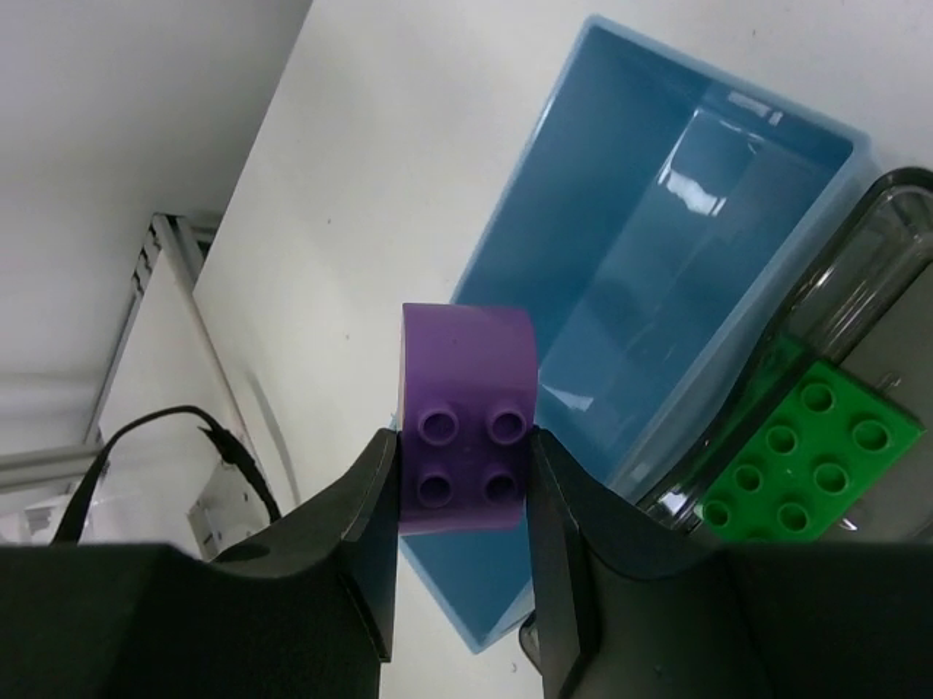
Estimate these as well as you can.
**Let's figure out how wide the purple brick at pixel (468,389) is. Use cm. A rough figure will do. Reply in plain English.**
The physical width of the purple brick at pixel (468,389) comes out to 3 centimetres.

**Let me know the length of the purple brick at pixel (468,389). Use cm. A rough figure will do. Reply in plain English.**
Physically, the purple brick at pixel (468,389) is about 6 centimetres in length.

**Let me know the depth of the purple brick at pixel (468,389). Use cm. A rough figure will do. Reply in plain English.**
The purple brick at pixel (468,389) lies at roughly 13 centimetres from the camera.

